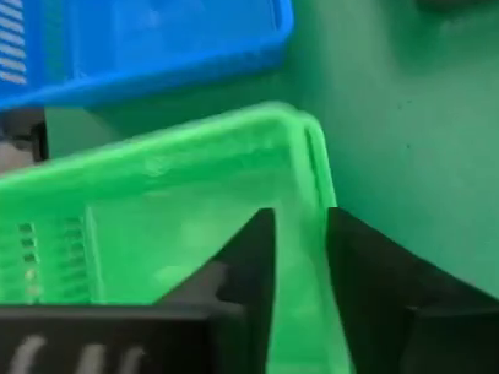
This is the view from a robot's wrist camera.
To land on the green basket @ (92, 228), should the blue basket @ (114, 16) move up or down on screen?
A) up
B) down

B

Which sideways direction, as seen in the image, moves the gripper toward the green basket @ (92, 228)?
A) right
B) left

B

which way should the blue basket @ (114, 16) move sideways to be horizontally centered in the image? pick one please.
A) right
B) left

A

